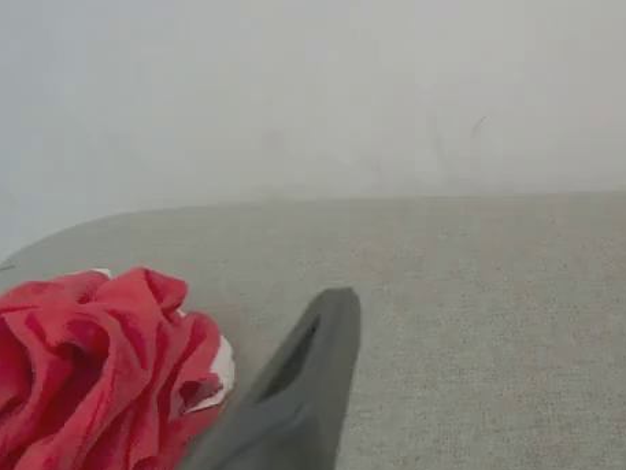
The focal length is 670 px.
Input: How far back from the lens is point (251, 192)?
Output: 25.9 in
Input: What's the depth of point (555, 310) in this frame?
Output: 12.5 in
Input: what is distance of point (88, 452) to the camera
Output: 10.3 in
